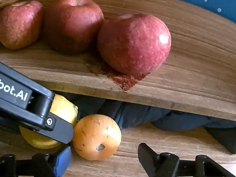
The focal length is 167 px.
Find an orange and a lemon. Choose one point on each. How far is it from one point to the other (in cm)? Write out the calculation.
Orange: pixel (96, 136), depth ≈ 14.4 cm
Lemon: pixel (64, 109), depth ≈ 14.9 cm
Difference in the image plane ≈ 3.8 cm
Depth difference = 14.9 − 14.4 = 0.5 cm
Distance = √(difference in the image plane² + depth difference²) = √(3.8² + 0.5²) = 3.8 cm
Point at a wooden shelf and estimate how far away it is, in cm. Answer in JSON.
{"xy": [203, 78], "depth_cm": 16.9}
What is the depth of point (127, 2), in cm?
17.1
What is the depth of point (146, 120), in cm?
17.9
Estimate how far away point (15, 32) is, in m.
0.146
